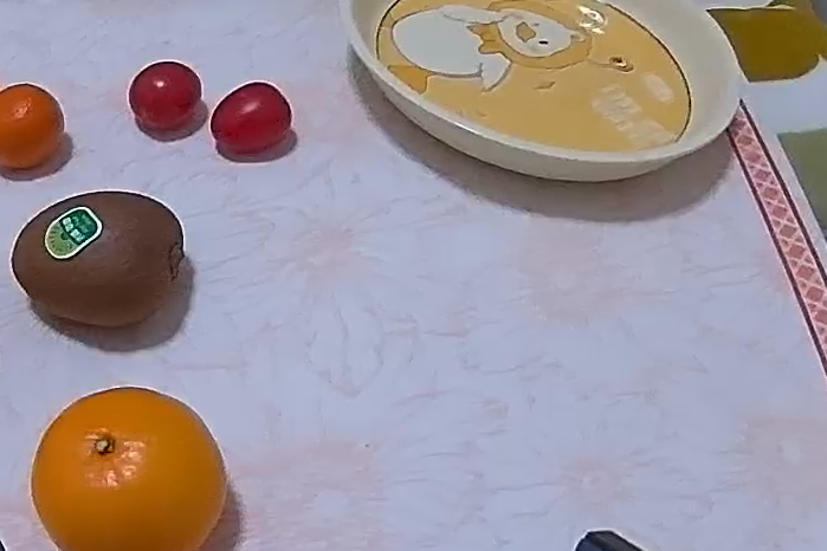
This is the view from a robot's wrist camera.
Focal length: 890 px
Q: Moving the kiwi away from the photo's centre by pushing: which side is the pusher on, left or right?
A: right
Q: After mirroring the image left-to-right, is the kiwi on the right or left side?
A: right
